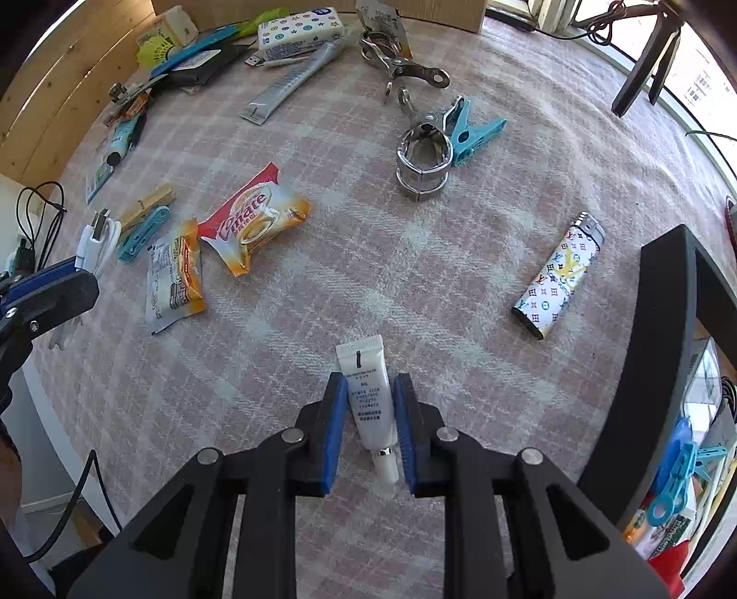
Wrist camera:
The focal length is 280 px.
Along the optical axis, the spot at 173,274 is offset behind the spot at 593,402 by 27 millimetres.
From where the picture was taken, the spot at 254,426 is about 143 millimetres away.
The distance between the camera and the spot at 575,428 comes out to 126 millimetres.
Measured in 3D, the distance from the spot at 593,402 to the spot at 496,192 is 145 millimetres.
The spot at 407,273 lies at roughly 149 millimetres from the camera.
Between the spot at 538,439 and the spot at 496,192, the nearer to the camera turns out to be the spot at 538,439.
